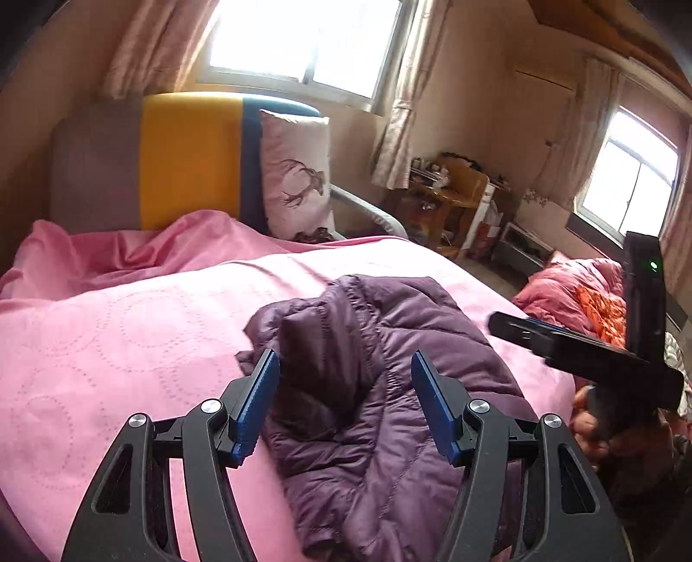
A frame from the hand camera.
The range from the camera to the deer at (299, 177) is 894 millimeters.
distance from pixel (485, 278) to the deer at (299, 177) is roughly 1831 millimeters
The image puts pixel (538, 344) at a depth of 154 millimeters.
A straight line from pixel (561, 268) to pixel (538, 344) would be 1354 millimeters long.
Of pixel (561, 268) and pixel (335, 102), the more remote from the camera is pixel (335, 102).
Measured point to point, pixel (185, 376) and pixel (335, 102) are 1542 millimeters apart.
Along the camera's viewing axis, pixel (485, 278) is 2079 millimeters out.
